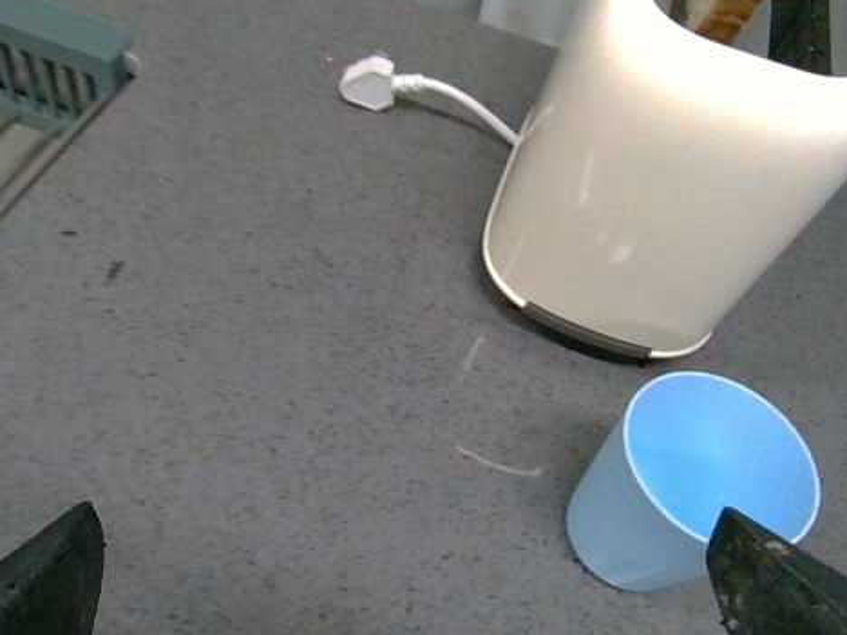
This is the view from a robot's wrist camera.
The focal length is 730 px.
how far left-right is the cup at pixel (701,445) relative to the hand
A) left 152 mm B) right 152 mm
Answer:
B)
would 230 mm of forward travel leave the gripper short of the cup at pixel (701,445)
A) No B) Yes
Answer:
A)
